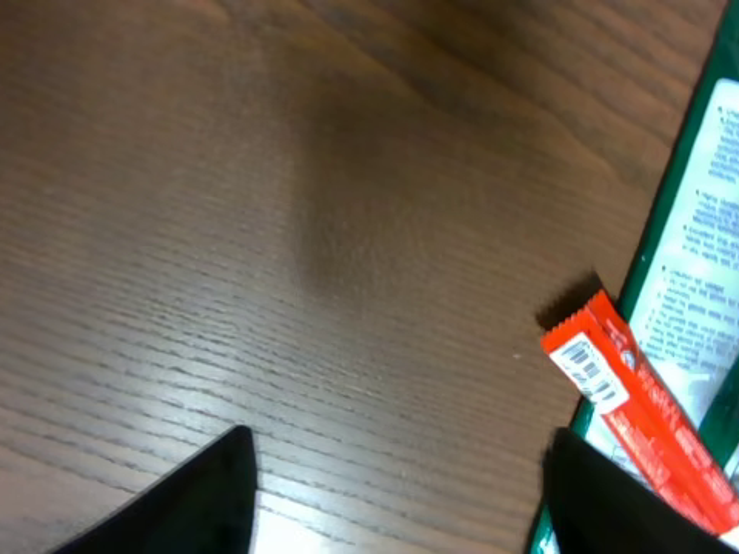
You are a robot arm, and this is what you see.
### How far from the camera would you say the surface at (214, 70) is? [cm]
Roughly 18cm.

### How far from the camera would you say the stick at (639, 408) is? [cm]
Roughly 19cm.

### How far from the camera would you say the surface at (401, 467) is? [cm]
Roughly 21cm.

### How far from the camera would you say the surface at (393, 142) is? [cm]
Roughly 19cm.

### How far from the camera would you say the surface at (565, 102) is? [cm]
Roughly 19cm.

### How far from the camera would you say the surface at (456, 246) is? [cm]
Roughly 20cm.

